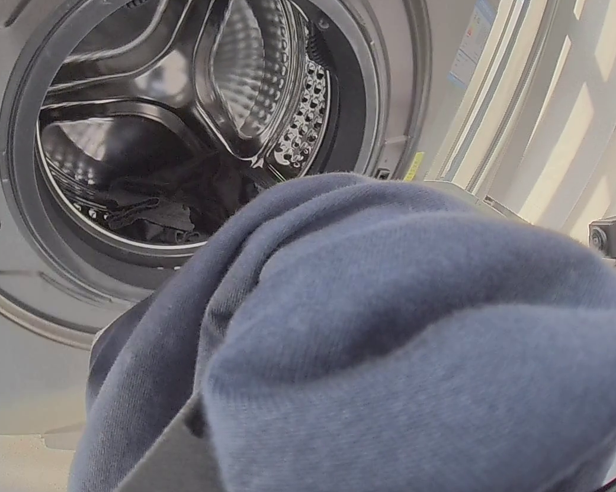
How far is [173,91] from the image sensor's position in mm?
396

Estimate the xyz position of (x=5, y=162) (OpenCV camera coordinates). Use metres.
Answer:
(-0.183, -0.038, 0.130)

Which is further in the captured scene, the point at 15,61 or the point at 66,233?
the point at 66,233

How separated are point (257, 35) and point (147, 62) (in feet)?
0.665

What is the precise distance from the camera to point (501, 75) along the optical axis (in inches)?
62.39

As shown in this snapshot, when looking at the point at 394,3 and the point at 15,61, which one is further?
the point at 394,3

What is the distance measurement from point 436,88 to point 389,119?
0.232ft

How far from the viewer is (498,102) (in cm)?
169.0

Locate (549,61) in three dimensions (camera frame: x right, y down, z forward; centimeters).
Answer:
(175.9, -117.2, 157.9)

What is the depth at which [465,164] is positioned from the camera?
6.348 feet

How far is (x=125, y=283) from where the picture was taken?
0.829ft

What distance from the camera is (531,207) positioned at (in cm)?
205.4

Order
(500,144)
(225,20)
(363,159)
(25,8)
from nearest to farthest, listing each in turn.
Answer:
1. (25,8)
2. (363,159)
3. (225,20)
4. (500,144)

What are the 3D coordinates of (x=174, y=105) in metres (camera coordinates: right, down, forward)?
(-0.208, -0.210, 0.412)

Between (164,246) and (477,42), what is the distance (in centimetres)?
44.7

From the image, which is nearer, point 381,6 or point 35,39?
point 35,39

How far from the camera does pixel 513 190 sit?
6.886 feet

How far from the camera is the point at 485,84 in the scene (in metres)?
1.622

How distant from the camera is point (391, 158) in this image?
343 millimetres

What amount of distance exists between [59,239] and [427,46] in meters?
0.369

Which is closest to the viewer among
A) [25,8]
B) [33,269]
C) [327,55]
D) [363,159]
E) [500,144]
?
[25,8]

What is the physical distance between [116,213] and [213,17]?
31.8cm

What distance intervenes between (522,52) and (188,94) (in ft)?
7.116
